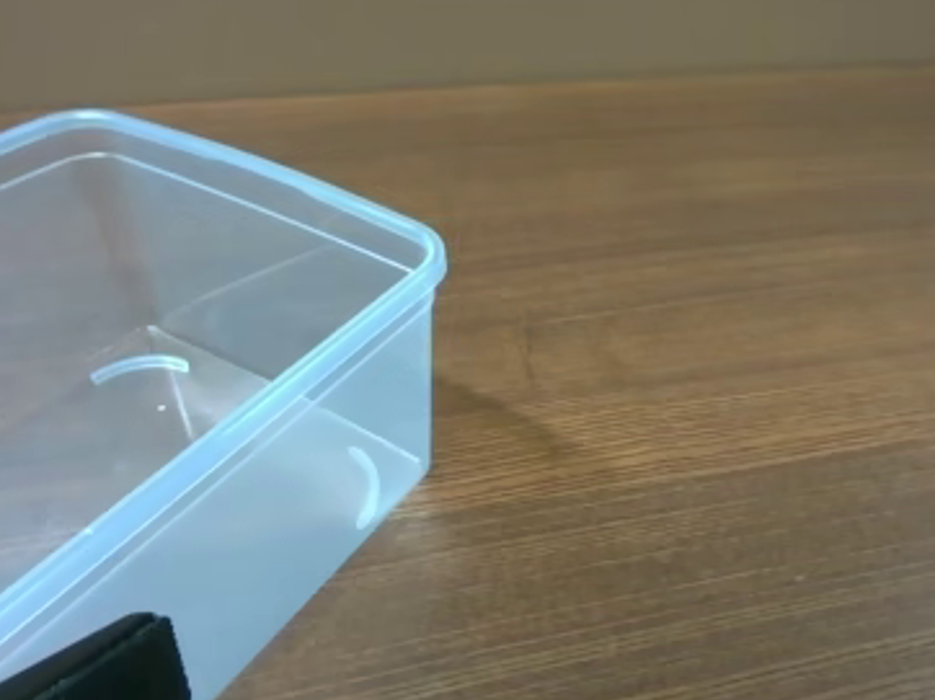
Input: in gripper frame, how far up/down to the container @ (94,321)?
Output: 69 millimetres down
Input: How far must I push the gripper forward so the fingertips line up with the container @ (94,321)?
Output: 255 millimetres
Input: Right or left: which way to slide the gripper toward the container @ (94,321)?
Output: Left
